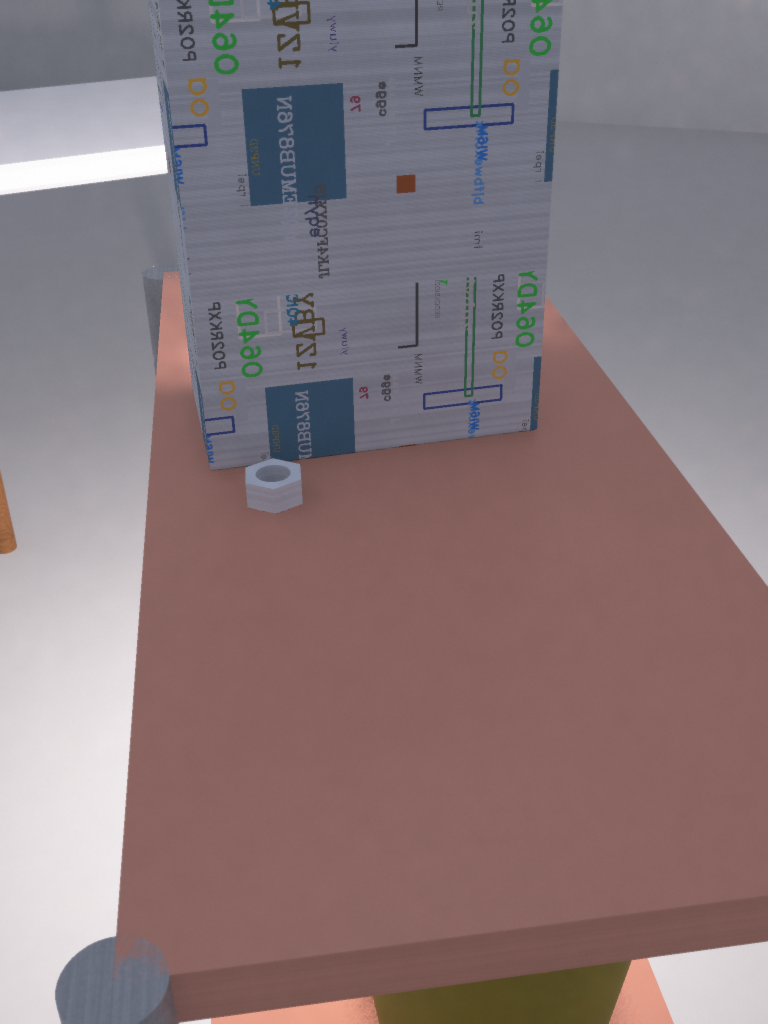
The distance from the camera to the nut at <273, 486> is thirteen inches.
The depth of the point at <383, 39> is twelve inches.
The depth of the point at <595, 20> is one hundred twenty-six inches.
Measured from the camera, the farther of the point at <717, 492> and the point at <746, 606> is the point at <717, 492>.
